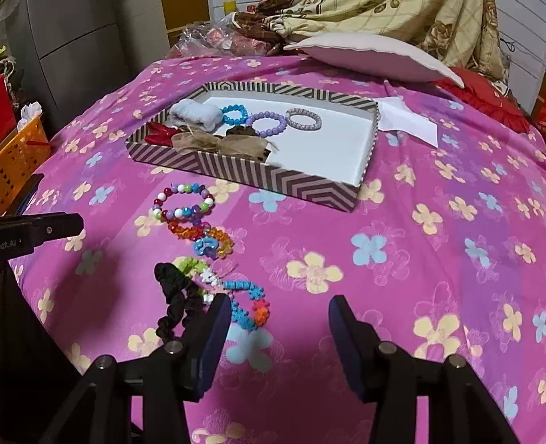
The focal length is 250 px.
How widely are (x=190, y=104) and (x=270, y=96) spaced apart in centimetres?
14.7

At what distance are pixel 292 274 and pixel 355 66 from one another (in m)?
0.56

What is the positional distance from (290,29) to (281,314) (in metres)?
0.96

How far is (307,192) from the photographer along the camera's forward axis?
243 millimetres

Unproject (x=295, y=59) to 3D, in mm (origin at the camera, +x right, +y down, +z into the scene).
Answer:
(64, -493, 623)

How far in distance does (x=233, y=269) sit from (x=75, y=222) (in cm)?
14.6

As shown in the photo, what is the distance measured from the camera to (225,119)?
366 mm

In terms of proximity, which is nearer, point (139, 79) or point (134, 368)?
point (134, 368)

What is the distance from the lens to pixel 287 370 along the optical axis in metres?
0.15

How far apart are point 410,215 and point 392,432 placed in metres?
0.23

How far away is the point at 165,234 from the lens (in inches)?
9.36

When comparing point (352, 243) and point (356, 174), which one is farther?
point (356, 174)

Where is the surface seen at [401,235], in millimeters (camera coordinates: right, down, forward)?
(125, 12, 215)

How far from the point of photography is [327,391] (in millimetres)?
140

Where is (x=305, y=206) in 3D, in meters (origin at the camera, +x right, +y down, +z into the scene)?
(0.033, -0.015, 0.249)

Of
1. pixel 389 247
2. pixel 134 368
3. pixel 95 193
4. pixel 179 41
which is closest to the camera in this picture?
pixel 134 368

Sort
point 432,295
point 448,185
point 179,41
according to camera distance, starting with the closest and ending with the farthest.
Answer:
point 432,295
point 448,185
point 179,41

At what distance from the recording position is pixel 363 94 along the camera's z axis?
45.4 cm

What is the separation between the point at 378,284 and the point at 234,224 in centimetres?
14.7

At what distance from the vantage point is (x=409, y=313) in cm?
17.0

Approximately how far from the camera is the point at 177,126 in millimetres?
354

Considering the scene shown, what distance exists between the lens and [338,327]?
100 millimetres

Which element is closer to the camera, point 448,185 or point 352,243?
point 352,243
